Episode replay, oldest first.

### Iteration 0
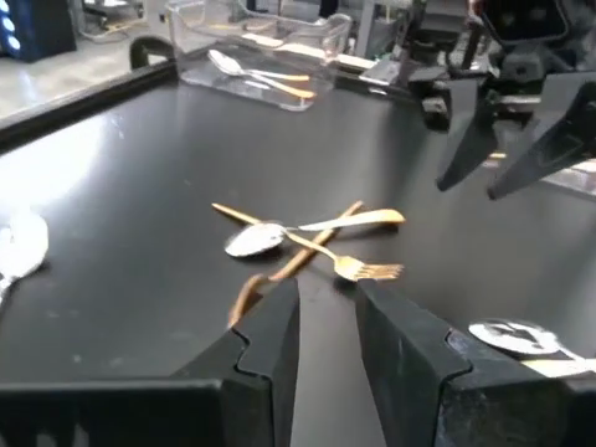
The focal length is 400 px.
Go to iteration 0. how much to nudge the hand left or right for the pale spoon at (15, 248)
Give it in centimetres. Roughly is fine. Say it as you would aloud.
left by twenty-two centimetres

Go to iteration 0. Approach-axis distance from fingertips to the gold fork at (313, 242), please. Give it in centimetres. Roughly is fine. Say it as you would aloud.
twenty-three centimetres


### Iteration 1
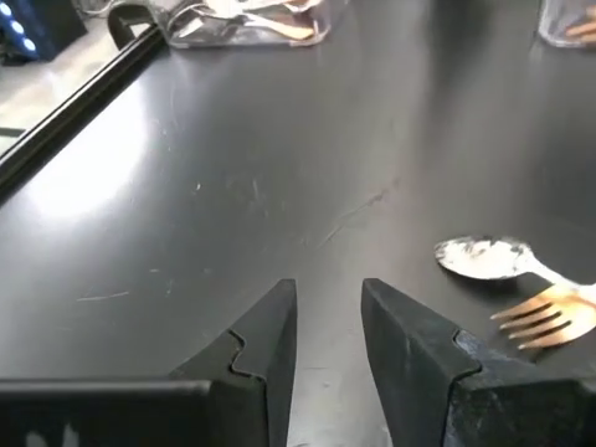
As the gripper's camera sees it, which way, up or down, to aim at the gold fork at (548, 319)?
down

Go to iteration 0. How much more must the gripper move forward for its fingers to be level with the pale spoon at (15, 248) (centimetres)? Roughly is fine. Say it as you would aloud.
nineteen centimetres

